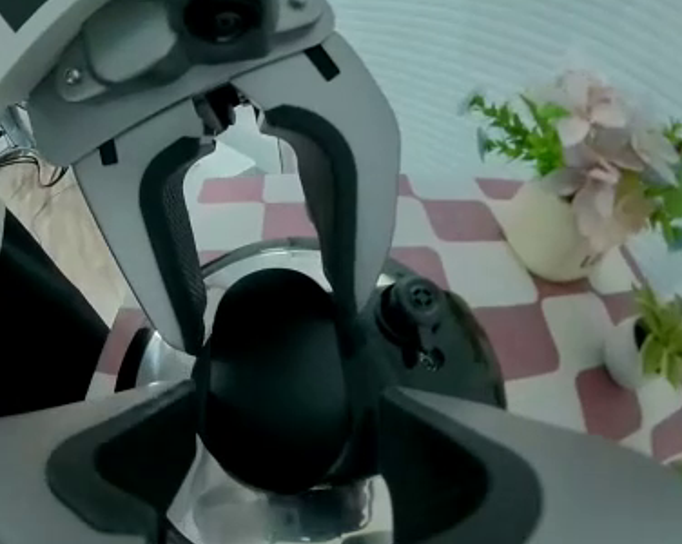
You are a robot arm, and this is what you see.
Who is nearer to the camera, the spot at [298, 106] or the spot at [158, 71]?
That would be the spot at [158, 71].
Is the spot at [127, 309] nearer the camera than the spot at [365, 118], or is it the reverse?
It looks like the spot at [365, 118] is nearer.
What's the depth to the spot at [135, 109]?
It's about 7.2 centimetres away.
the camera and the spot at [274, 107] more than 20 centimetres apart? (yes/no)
No
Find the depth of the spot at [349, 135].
Its depth is about 9.9 centimetres.
